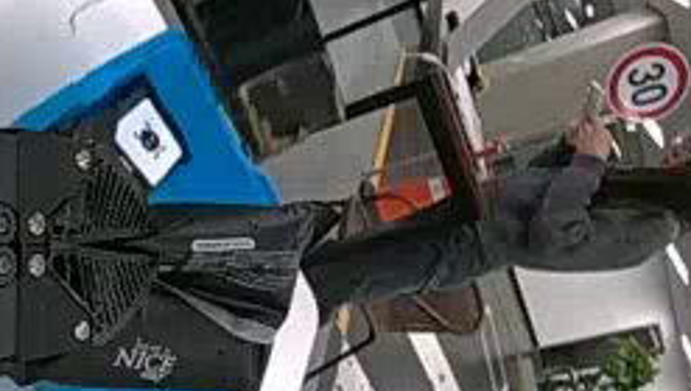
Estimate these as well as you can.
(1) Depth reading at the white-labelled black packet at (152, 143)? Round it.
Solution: Depth: 0.5 m.
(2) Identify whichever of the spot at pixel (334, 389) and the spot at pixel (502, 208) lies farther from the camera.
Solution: I'd go with the spot at pixel (334, 389).
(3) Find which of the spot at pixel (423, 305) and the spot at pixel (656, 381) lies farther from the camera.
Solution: Looks like the spot at pixel (656, 381).
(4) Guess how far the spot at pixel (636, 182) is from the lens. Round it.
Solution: Close to 1.5 m.
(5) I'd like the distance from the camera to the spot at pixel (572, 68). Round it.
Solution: Approximately 5.7 m.
